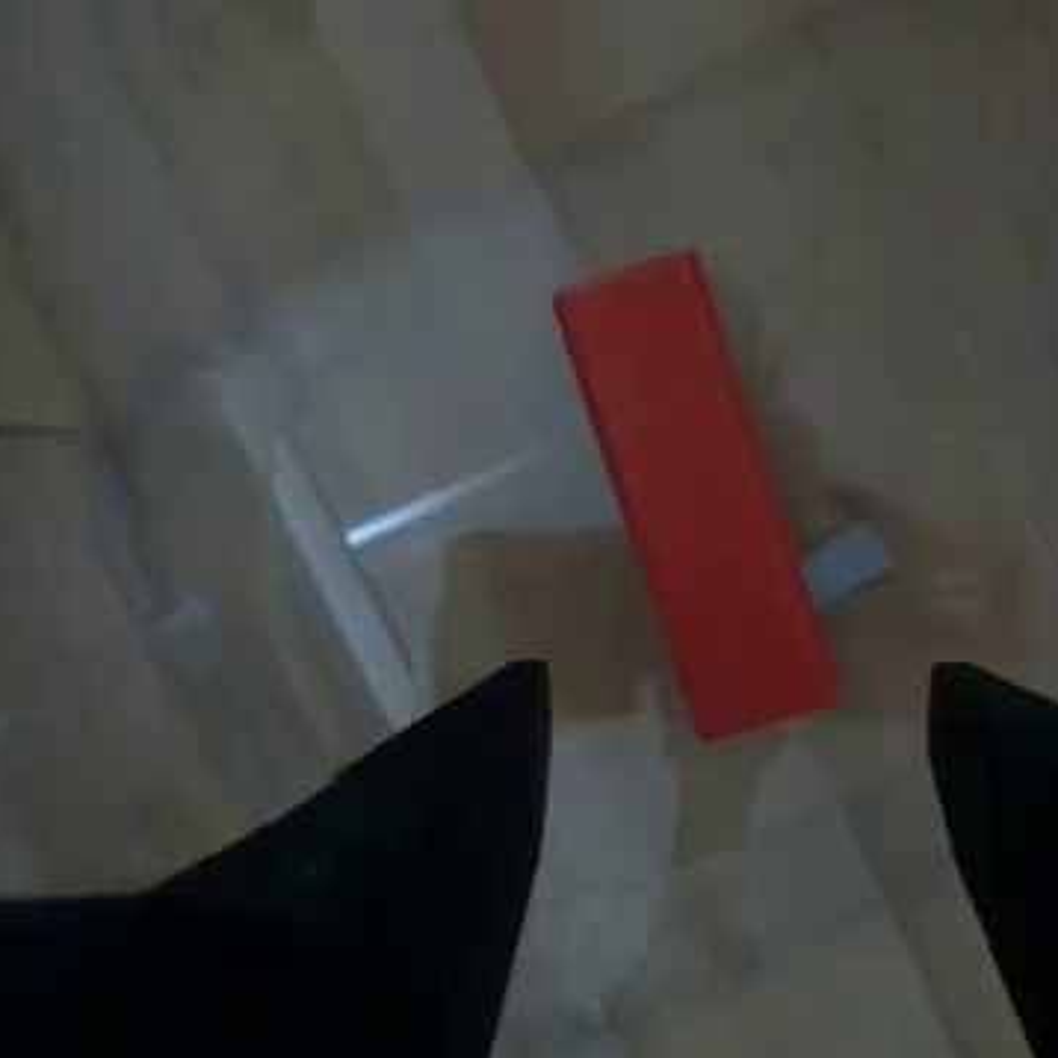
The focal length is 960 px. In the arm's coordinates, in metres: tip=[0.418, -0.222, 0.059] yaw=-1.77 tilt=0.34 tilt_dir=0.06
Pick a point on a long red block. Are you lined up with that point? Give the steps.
Long red block: pixel (701, 512)
Going straight down, the gripper lands at: (746, 648)
Gap right in the picture ≈ -0.007 m
Gap up in the picture ≈ 0.021 m
Picture right, in the arm's axes = (cos(yaw), sin(yaw)) = (cos(-1.77), sin(-1.77)) = (-0.198, -0.980)
Picture up, in the arm's axes = (-sin(yaw), cos(yaw)) = (0.980, -0.198)
Move = gap right × picture right + gap up × picture up = -0.007 × (-0.198, -0.980) + 0.021 × (0.980, -0.198) = (0.022, 0.003) m
Target = tip + move = (0.418, -0.222) + (0.022, 0.003) = (0.440, -0.219) m
Distance to move = √(0.022² + 0.003²) = 0.022 m
Lined up (within 0.02 m)? 0.022 ≥ 0.02, so no
